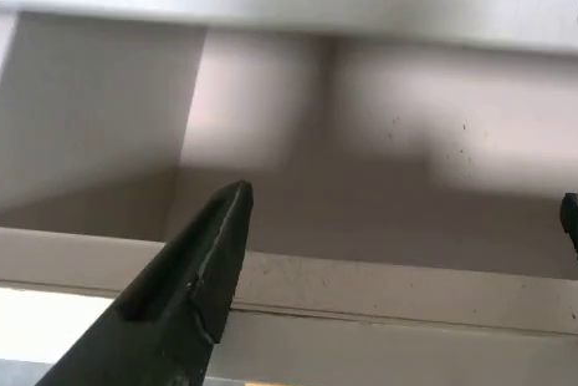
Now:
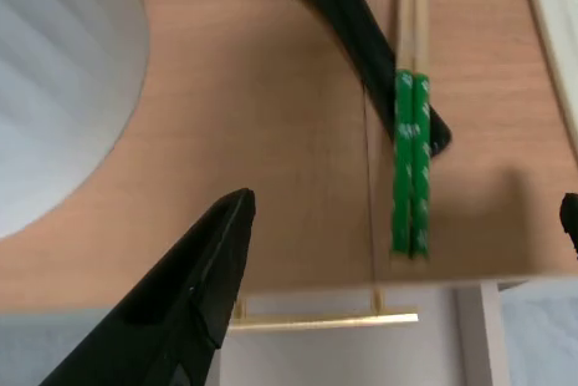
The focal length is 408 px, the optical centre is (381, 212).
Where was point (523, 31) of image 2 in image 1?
out of view
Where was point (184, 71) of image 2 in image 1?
out of view
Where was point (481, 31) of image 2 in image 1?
out of view
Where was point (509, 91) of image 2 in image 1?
out of view
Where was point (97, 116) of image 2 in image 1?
out of view
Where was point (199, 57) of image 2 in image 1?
out of view
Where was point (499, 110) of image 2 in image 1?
out of view
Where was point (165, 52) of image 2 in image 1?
out of view
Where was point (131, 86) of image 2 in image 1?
out of view
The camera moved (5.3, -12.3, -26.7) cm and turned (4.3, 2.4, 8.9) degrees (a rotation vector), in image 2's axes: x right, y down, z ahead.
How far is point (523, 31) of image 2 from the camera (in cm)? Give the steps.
Same point in image 1: out of view, so can't triangulate
Depth ≈ 19.4 cm
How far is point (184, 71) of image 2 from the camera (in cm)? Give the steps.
Same point in image 1: out of view, so can't triangulate
Depth ≈ 19.4 cm
